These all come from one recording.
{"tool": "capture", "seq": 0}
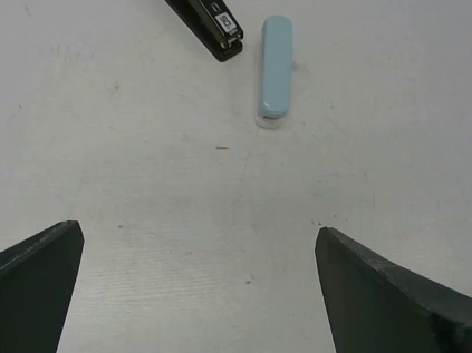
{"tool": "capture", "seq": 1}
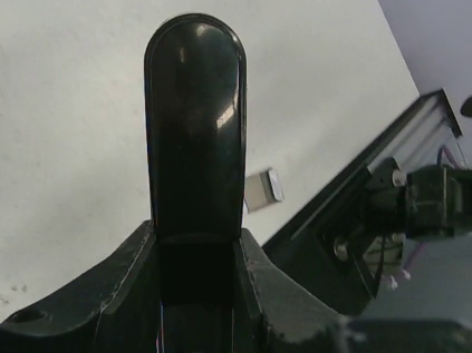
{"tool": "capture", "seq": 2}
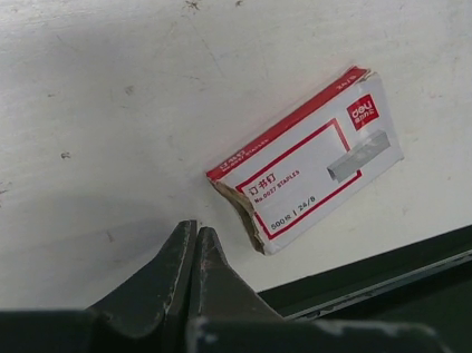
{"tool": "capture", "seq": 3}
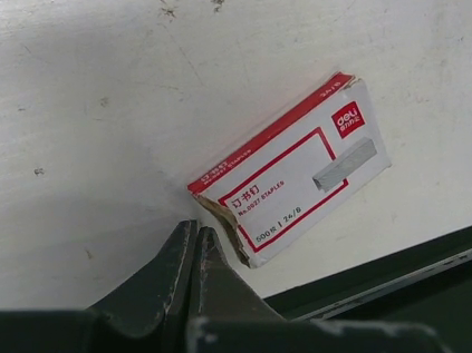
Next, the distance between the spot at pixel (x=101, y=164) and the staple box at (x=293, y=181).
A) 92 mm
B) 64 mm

B)

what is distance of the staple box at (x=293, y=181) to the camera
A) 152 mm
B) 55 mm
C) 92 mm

A)

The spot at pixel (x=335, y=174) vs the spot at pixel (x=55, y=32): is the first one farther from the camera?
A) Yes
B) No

A)

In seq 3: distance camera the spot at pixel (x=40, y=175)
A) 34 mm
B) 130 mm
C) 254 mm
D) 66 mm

B)

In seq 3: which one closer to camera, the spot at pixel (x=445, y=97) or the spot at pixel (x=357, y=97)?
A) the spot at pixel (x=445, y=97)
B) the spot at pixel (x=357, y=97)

B)

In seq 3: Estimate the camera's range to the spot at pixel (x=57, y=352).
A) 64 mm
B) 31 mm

B)

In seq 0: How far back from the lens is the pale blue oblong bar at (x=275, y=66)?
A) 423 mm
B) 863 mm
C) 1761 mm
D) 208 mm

A)

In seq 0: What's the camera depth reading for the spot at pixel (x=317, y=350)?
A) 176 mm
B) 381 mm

B)

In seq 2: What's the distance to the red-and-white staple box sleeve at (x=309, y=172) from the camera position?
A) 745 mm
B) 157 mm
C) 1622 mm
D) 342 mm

B)

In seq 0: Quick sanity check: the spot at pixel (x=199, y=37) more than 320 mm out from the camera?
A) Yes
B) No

A)

